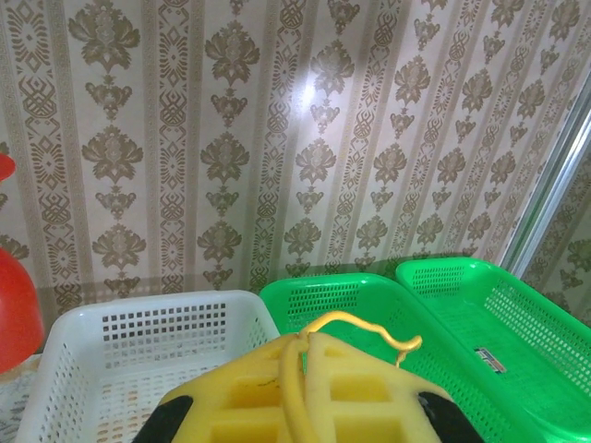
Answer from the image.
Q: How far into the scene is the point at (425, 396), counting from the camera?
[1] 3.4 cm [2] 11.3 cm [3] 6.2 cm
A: 3
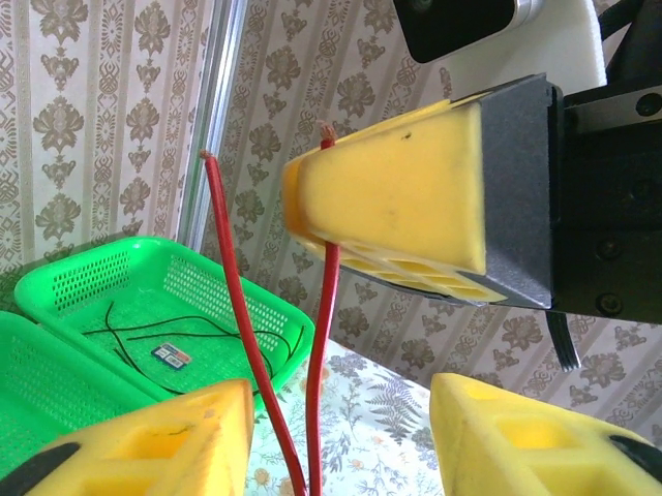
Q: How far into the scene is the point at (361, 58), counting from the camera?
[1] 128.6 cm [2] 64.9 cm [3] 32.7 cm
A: 2
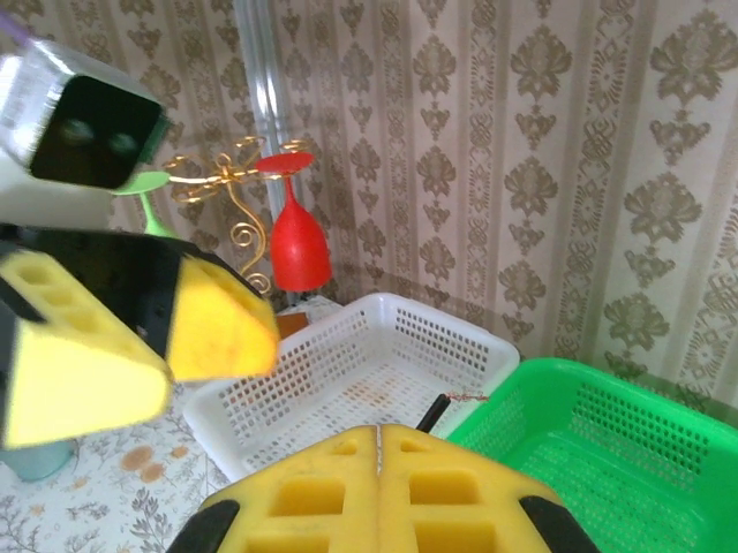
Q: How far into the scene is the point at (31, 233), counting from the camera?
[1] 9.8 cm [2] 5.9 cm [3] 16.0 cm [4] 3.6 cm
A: 3
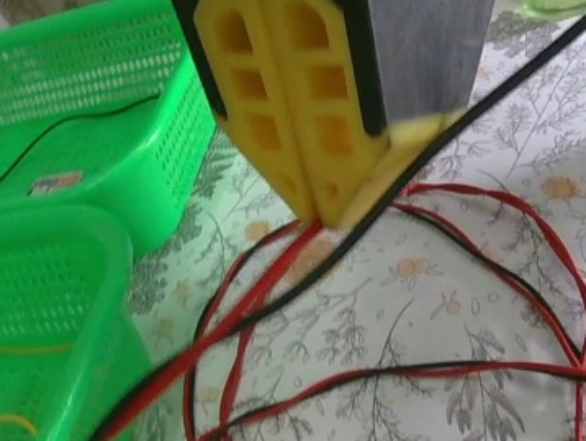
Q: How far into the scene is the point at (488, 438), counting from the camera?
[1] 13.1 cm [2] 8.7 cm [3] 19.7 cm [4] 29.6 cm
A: 4
